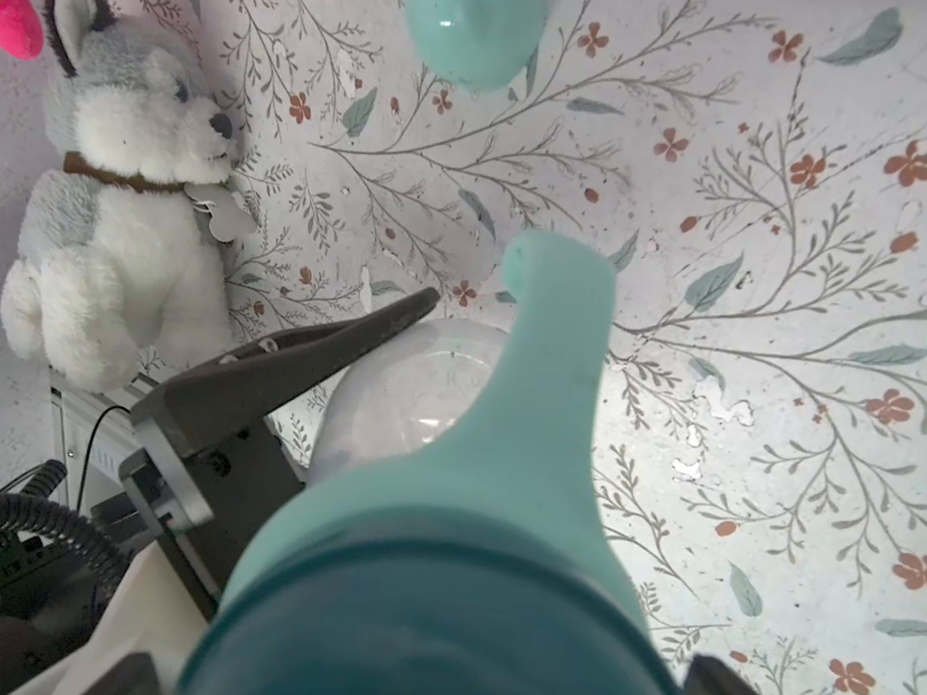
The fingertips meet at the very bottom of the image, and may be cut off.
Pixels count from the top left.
Prompt: From the gripper's perspective, how far above or below its aim is the grey plush husky seen at (125, 207) (m)? A rough figure will do. Format: JSON Use signs: + is down.
Response: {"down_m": -0.01}

Prompt: From the gripper's perspective, how far above or below its aim is the mint eared dome cap seen at (477, 4) (m)? A rough figure will do. Format: JSON Use signs: + is down.
Response: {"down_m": -0.11}

Prompt: How far apart sideways are the gripper tips and the mint eared dome cap seen at (477, 4), and in what direction (m)? A rough figure will do. Format: JSON Use signs: + is left.
Response: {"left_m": -0.02}

Prompt: How far does the hand have to reach forward to get level with the grey plush husky seen at (125, 207) (m)? A rough figure will do. Format: JSON
Response: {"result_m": 0.31}

Prompt: The grey plush husky seen at (125, 207), left or right of the fingertips, and how much (m)? A rough figure will do. Format: JSON Use signs: + is left.
Response: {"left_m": 0.20}

Prompt: From where this photo was taken, how far away is the mint eared dome cap seen at (477, 4) (m)? A rough figure will do. Format: JSON
Response: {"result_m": 0.26}

